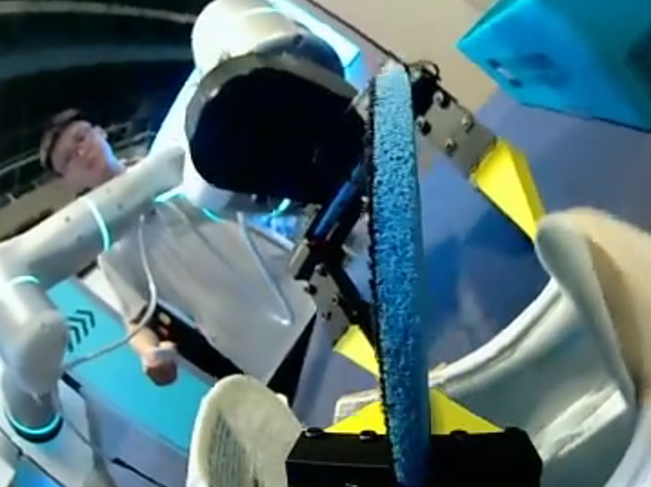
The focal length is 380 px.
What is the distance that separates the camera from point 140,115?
4846 mm

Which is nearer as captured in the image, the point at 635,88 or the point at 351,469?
the point at 351,469

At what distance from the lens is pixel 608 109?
0.246 m

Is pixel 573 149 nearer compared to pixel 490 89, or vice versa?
pixel 573 149

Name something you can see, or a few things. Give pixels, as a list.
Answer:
- insole (391,222)

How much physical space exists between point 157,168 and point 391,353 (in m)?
0.693

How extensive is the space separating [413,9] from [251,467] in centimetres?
206.0

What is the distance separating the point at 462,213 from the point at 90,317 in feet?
9.078

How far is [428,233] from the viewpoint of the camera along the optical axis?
565 mm

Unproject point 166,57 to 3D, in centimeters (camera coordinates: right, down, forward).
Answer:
(-236.1, -253.5, 460.1)

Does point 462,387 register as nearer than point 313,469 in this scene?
No

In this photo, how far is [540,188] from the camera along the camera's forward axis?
1.060 feet

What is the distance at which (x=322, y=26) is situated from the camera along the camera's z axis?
5.277ft

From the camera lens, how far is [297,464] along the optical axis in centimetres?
7.5

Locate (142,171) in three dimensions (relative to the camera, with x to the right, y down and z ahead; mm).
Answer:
(-341, -128, 640)

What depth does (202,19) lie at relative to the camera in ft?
1.031

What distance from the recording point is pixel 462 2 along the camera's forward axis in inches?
67.54

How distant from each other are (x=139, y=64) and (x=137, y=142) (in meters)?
1.119
